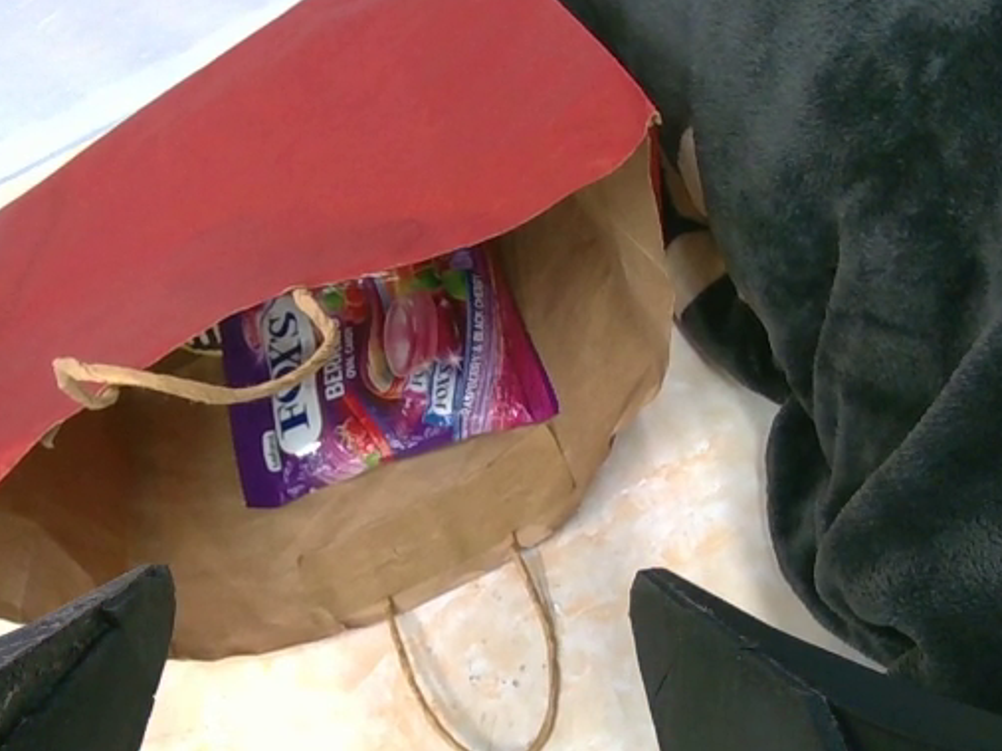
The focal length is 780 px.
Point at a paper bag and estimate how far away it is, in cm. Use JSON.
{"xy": [375, 133], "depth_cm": 30.0}
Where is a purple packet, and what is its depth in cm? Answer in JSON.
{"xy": [436, 369], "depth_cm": 39.7}
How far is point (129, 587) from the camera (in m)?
0.13
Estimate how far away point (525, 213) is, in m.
0.24
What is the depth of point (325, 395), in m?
0.41
